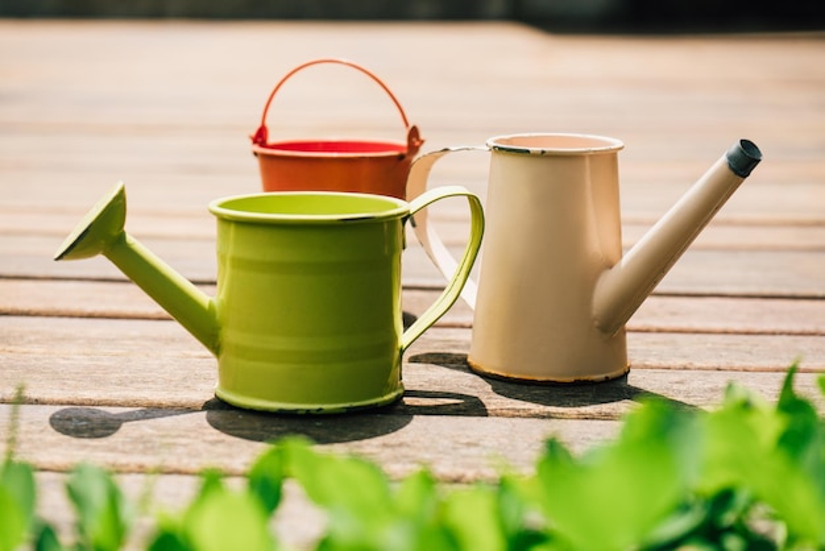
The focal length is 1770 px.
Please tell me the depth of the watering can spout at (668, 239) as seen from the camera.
About 0.876 m.
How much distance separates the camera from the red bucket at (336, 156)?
About 0.941 m.
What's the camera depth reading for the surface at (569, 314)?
About 0.887 m.
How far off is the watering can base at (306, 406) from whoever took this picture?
About 0.823 m.
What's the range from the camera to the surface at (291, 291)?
About 0.815 m.
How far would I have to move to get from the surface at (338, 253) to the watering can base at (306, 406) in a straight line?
About 0.073 m.
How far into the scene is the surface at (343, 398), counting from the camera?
About 0.827 m.
